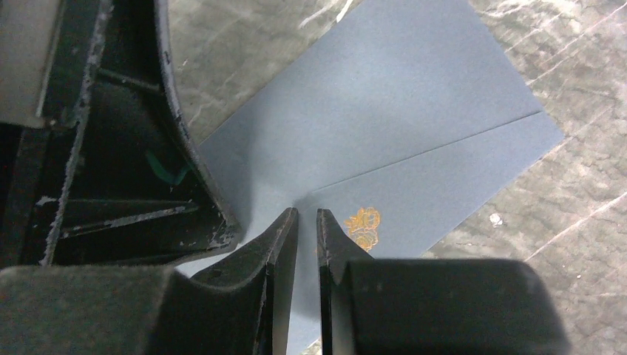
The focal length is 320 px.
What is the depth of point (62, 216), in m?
0.08
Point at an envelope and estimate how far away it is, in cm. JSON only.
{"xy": [397, 126], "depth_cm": 15.1}
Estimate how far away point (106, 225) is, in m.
0.09
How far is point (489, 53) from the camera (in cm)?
14.8
